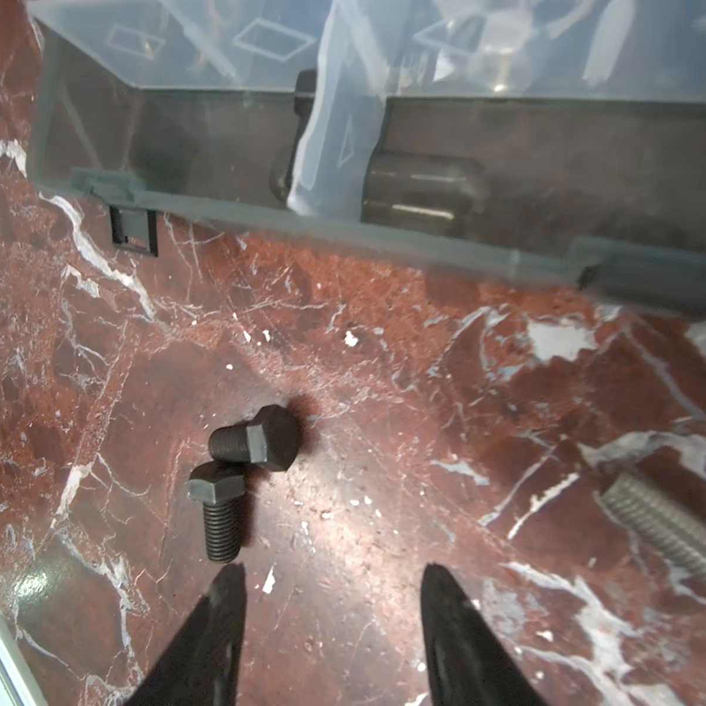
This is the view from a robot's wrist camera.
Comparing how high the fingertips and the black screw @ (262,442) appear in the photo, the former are lower.
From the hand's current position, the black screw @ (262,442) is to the left.
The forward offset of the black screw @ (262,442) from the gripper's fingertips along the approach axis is 2.7 inches.
